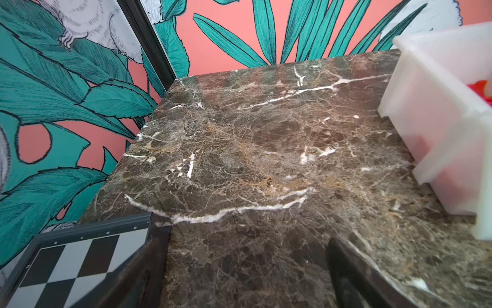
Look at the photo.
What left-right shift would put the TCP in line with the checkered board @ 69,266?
5.7 inches to the left.

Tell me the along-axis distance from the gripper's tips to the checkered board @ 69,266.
1.1 inches.

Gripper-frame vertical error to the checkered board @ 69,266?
2.4 inches down.

